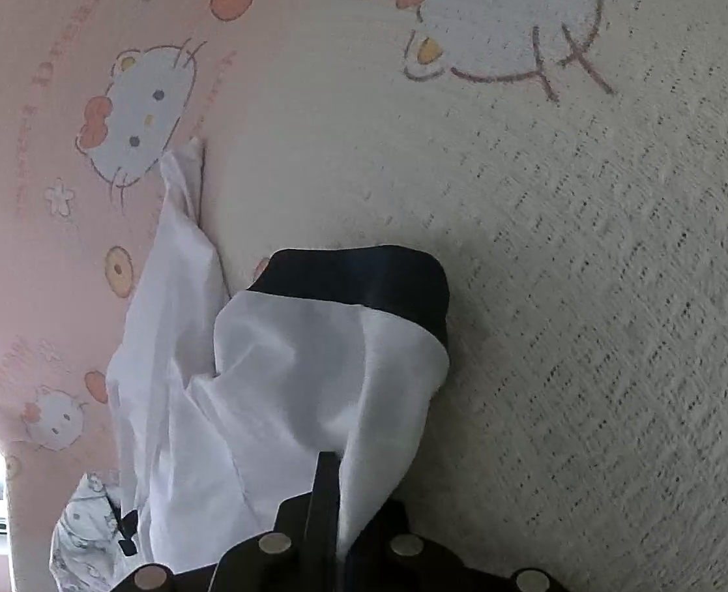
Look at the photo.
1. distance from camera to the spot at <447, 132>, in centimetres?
12.5 centimetres
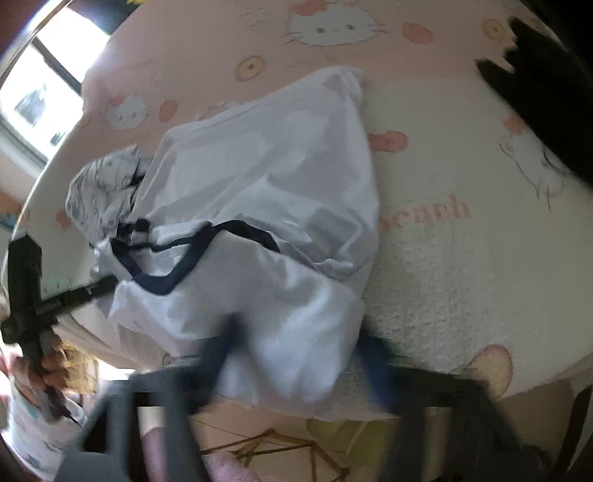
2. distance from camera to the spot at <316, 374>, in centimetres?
9.6 centimetres
